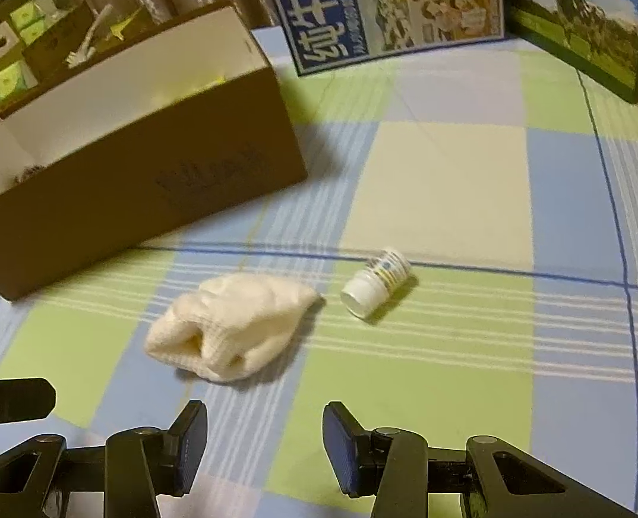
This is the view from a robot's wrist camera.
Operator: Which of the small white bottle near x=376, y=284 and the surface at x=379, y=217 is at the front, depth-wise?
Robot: The small white bottle near x=376, y=284 is closer to the camera.
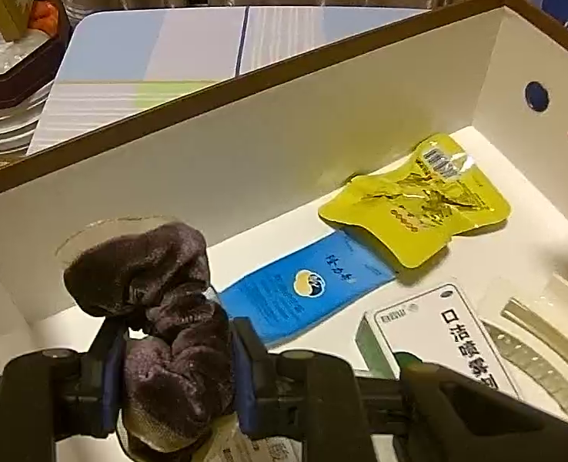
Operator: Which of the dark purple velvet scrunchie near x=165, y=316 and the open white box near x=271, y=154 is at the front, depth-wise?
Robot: The dark purple velvet scrunchie is closer to the camera.
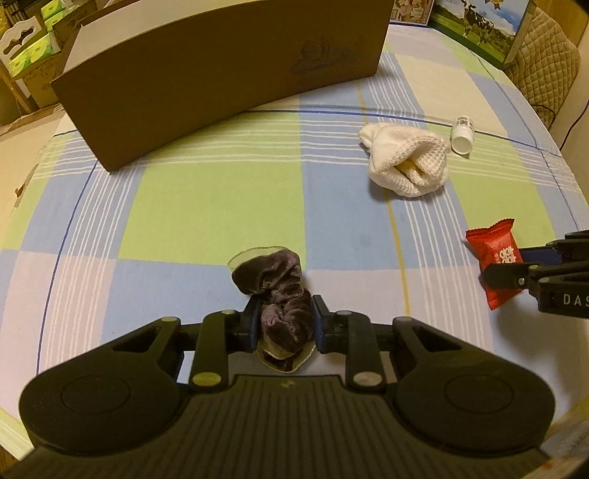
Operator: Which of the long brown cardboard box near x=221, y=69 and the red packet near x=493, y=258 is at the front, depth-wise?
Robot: The red packet is closer to the camera.
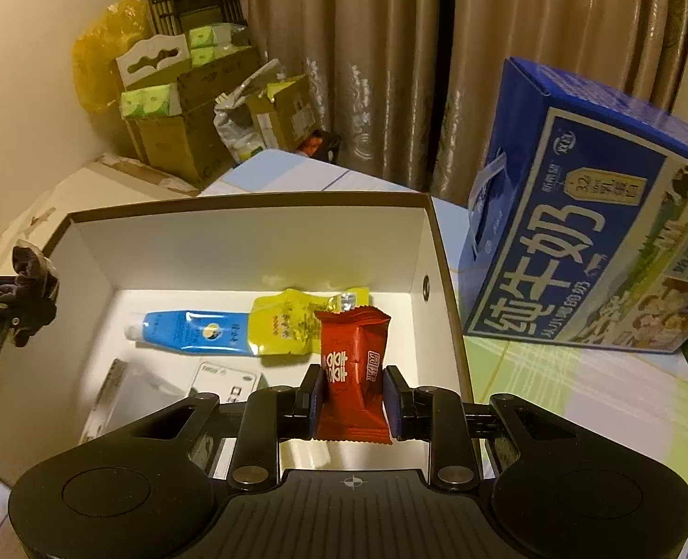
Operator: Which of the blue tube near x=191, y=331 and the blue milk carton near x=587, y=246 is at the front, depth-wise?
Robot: The blue milk carton is closer to the camera.
